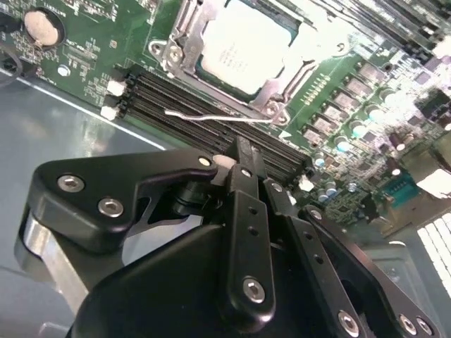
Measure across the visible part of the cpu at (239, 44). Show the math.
Real size ≈ 4.9 cm
Edge pixels: (208, 25), (279, 70)
Size in pixels = √((279 - 208)² + (70 - 25)²) = 84 px
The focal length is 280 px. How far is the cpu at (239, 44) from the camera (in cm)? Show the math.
Distance = focal length × real size / size in pixels = 280 × 4.9 / 84 = 16.3 cm
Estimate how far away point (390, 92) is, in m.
0.168
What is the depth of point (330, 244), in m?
0.105
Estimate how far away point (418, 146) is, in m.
0.195
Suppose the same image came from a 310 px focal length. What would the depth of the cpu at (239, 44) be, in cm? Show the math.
Distance = focal length × real size / size in pixels = 310 × 4.9 / 84 = 18.1 cm
